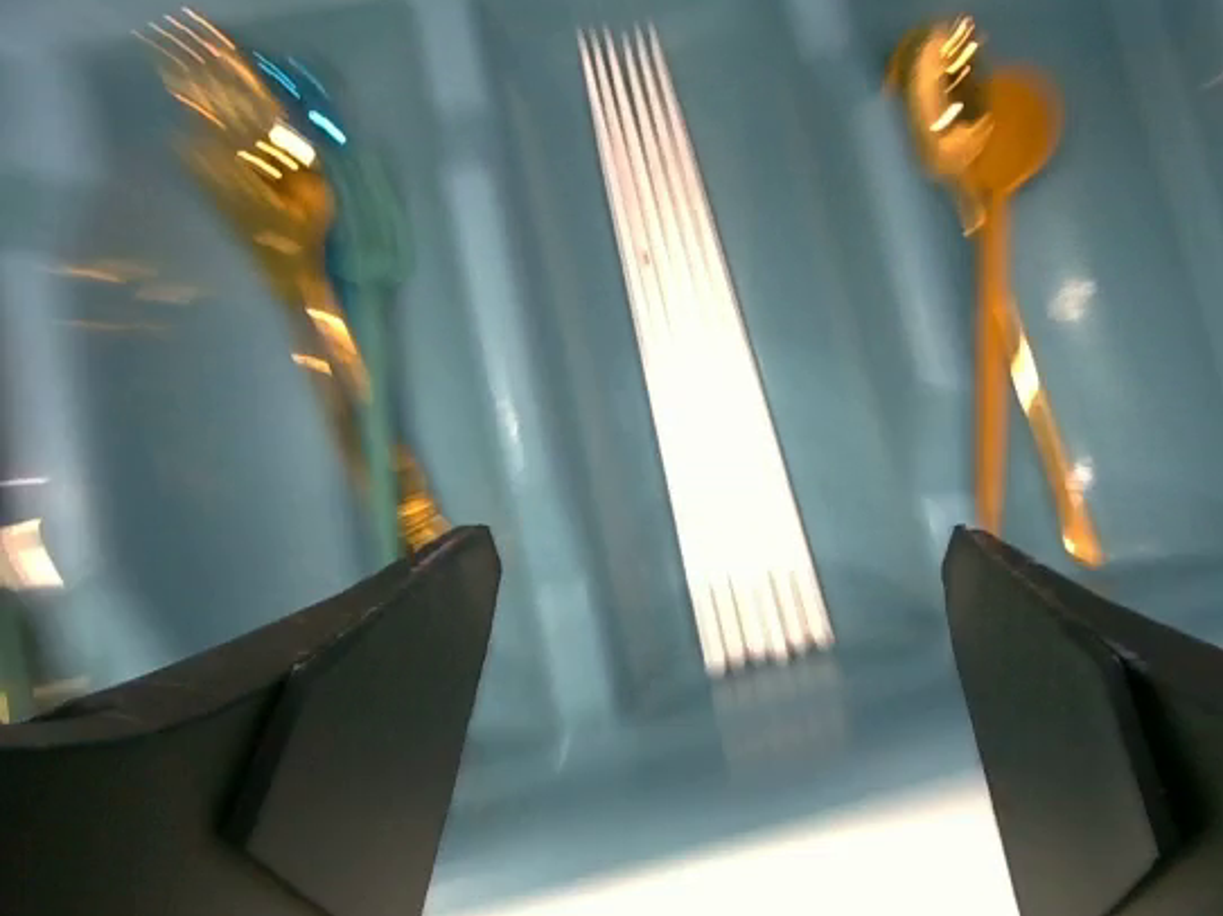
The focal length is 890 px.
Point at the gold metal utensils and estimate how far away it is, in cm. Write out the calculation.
Position in the image: (993, 292)
Endpoints: (957, 16), (1066, 551)
Size in the image = √((1066 − 957)² + (551 − 16)²) = 546 px
True size ≈ 20.5 cm
Distance = focal length × true size / size in the image = 890 × 20.5 / 546 = 33.4 cm
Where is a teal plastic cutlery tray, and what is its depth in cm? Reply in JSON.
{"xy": [1174, 224], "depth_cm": 30.5}
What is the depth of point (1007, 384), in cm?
33.0
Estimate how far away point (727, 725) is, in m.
0.264
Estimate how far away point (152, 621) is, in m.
0.243
